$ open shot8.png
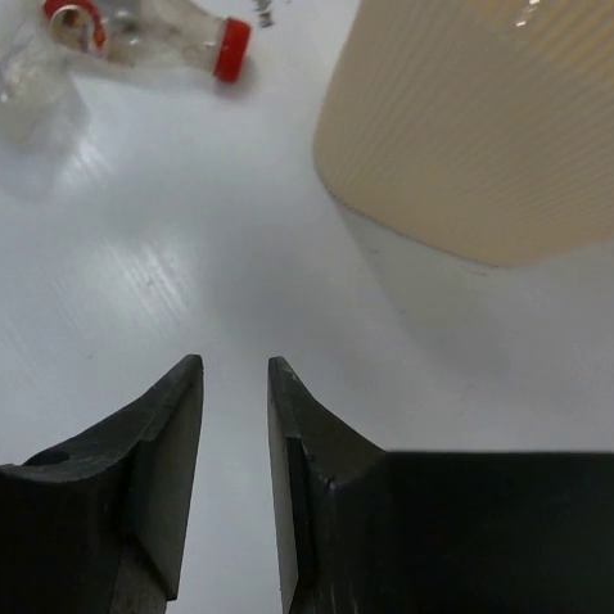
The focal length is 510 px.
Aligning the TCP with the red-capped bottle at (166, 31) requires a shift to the left.
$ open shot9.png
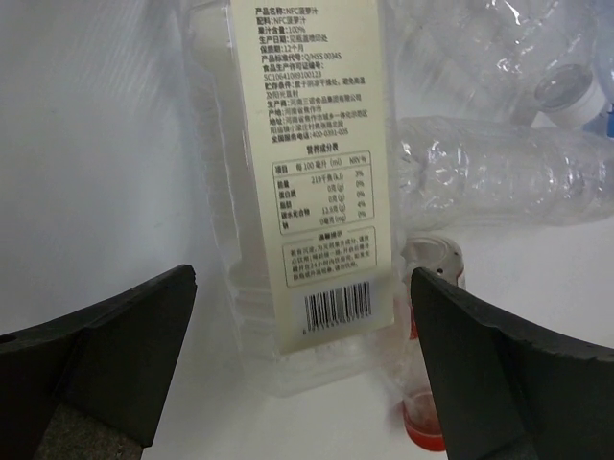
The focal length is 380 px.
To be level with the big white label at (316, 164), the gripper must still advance 0.9 inches.
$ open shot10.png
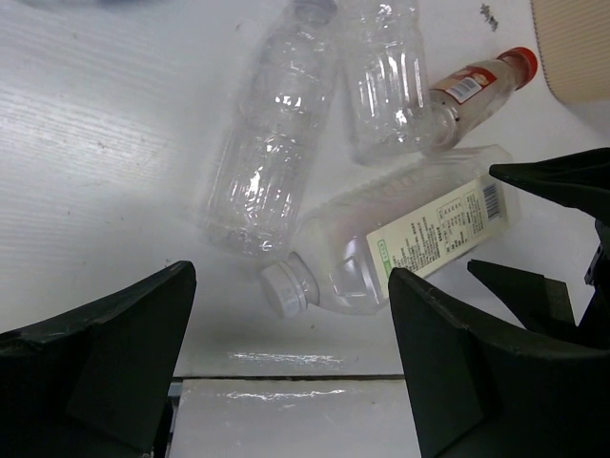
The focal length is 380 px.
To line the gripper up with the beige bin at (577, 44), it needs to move 11.5 inches to the right.
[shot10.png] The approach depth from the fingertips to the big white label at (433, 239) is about 3.6 inches.
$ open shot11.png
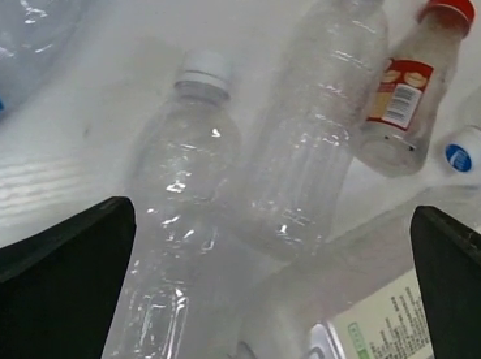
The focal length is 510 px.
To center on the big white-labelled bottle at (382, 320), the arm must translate right.
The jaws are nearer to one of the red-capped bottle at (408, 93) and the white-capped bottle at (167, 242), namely the white-capped bottle.
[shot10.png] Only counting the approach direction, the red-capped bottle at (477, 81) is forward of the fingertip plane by 9.0 inches.
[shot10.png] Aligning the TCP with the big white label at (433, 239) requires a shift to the right.
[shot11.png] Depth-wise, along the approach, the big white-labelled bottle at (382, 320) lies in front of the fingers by 1.0 inches.
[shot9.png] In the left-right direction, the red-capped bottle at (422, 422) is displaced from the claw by 3.1 inches to the right.
